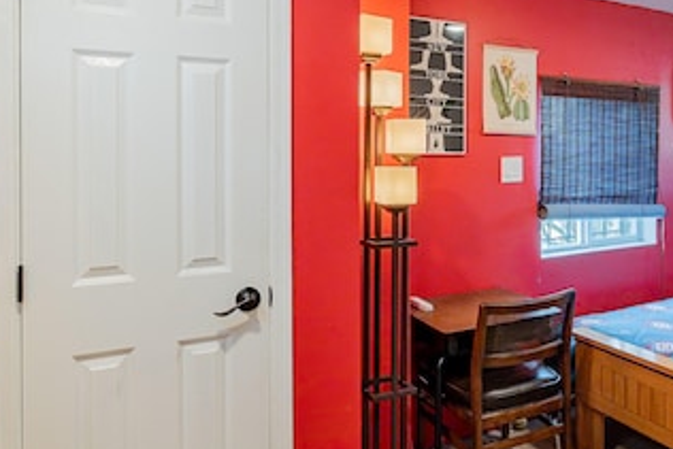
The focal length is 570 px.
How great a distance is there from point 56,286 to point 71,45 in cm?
65

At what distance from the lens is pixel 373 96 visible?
2279 millimetres

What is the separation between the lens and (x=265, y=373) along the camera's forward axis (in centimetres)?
194

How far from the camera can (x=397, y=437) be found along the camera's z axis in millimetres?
2247

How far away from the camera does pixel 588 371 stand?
8.90ft

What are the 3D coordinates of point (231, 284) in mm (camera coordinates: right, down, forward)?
(-298, 167, 1875)

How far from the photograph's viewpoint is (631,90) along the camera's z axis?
3.29m

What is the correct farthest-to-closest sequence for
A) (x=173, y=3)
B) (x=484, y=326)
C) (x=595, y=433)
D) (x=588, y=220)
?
(x=588, y=220) > (x=595, y=433) > (x=484, y=326) > (x=173, y=3)

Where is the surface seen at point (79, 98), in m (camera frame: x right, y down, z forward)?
(-0.68, -0.35, 1.69)

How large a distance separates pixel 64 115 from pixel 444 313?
1713 mm

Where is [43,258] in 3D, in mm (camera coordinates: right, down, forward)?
(-747, 72, 1724)

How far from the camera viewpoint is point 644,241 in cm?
350

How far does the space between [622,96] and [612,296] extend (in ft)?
4.15

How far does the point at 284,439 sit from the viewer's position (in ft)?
6.46

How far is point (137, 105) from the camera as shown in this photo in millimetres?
1731

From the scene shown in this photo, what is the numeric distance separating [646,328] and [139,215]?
234 centimetres

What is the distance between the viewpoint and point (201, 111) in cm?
178

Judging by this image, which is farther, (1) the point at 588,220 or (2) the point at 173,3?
(1) the point at 588,220

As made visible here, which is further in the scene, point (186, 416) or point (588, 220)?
point (588, 220)

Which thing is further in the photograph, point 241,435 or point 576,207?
point 576,207

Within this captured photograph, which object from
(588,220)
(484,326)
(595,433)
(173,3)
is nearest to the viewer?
(173,3)

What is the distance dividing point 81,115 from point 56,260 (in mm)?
393

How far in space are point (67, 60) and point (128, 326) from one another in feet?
2.46
